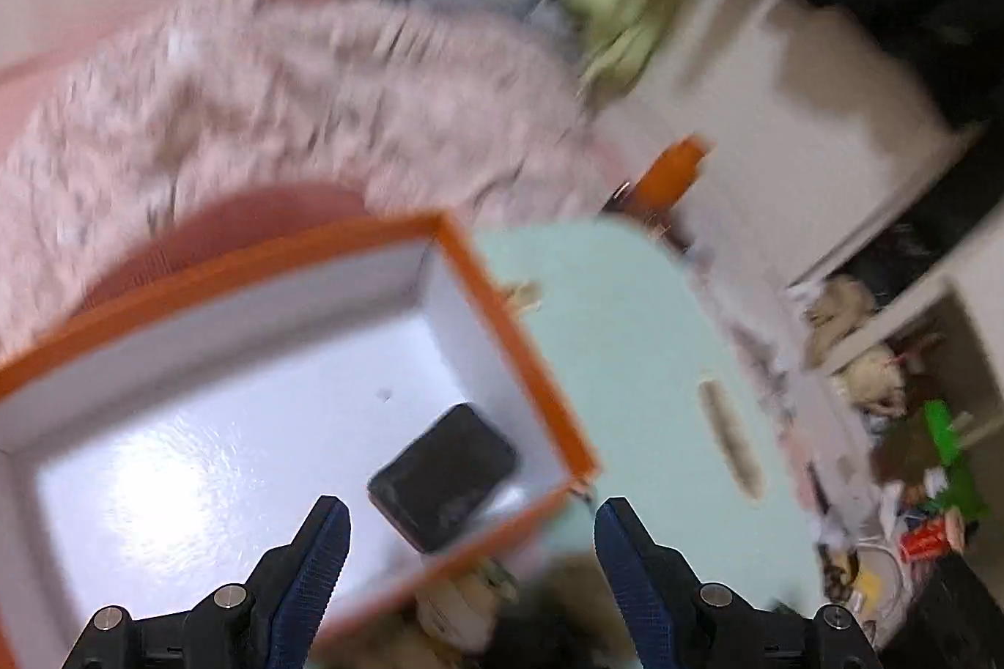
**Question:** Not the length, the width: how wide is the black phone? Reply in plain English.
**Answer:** To grasp the black phone, the gripper must open about 3.6 centimeters.

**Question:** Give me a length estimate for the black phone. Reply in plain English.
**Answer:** Along its longest axis, the black phone measures 5.7 centimeters.

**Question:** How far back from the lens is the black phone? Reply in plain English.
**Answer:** From the viewpoint of this photo, the black phone is 16.9 centimeters away.

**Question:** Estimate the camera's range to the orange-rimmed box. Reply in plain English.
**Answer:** In this image, the depth of the orange-rimmed box is roughly 15.7 centimeters.

